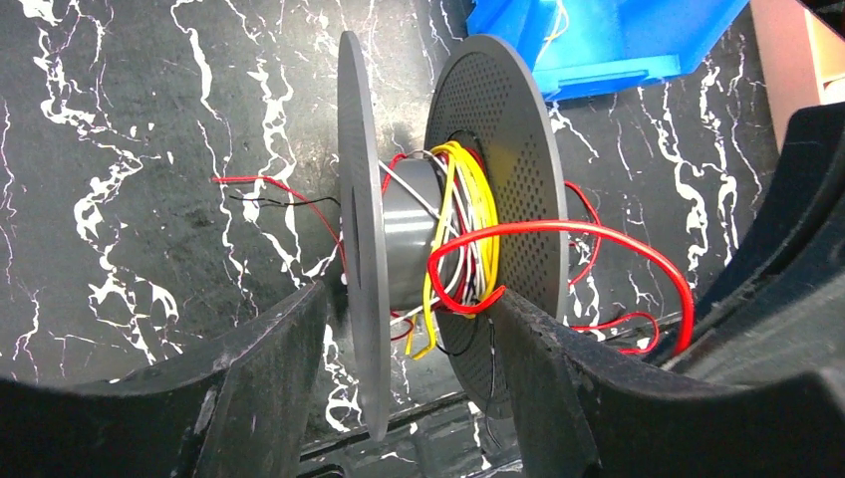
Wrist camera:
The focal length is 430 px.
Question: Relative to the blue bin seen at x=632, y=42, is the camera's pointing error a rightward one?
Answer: no

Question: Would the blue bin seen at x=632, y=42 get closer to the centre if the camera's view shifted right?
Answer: yes

